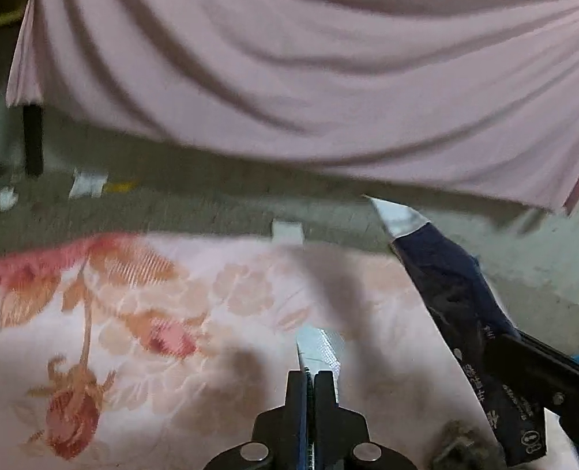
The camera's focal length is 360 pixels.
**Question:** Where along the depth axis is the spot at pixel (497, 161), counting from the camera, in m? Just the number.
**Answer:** 0.897

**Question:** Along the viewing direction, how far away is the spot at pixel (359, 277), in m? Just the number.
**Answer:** 0.211

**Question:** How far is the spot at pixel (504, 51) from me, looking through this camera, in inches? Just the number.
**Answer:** 29.0

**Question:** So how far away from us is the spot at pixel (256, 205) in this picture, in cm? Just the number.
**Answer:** 112.0

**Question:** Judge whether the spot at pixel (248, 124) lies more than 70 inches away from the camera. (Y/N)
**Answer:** N

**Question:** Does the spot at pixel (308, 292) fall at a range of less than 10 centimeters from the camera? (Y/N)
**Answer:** N

